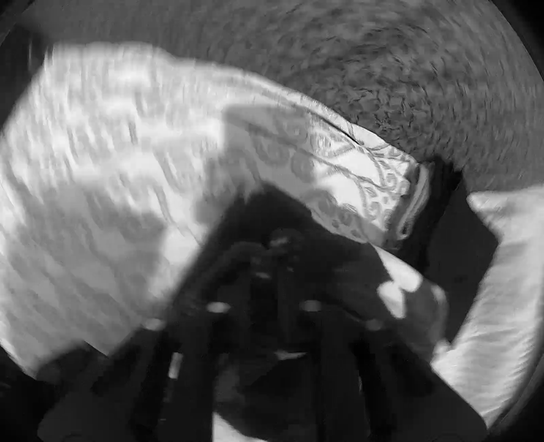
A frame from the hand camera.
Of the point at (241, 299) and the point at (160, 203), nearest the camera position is the point at (241, 299).
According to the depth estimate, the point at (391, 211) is 9 inches from the camera.
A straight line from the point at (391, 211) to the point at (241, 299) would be 9 inches long.
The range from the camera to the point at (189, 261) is 7 inches.
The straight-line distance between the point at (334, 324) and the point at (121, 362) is 3 inches.
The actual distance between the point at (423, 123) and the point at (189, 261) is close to 12 inches.
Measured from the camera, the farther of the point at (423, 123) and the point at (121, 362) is the point at (423, 123).
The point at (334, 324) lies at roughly 3 inches from the camera.
